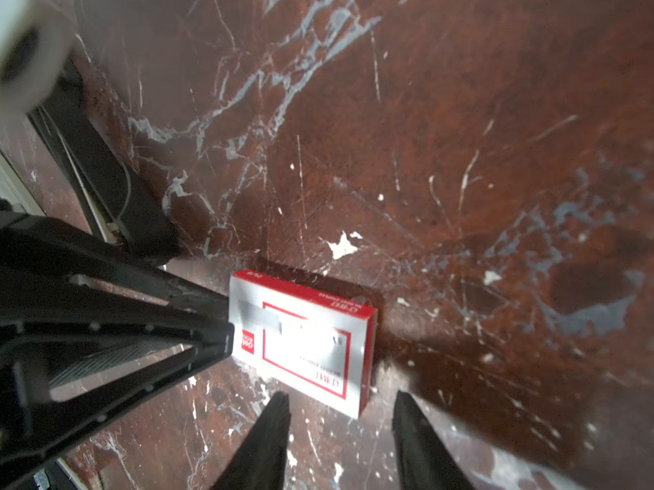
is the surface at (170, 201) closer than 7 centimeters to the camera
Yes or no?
No.
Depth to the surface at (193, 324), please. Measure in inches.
4.3 inches.
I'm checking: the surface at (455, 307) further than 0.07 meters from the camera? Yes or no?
Yes.
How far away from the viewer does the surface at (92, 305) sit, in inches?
3.5 inches.
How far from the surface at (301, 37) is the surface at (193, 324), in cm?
11.0 centimeters.
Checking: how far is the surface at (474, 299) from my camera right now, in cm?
8.6 centimeters.
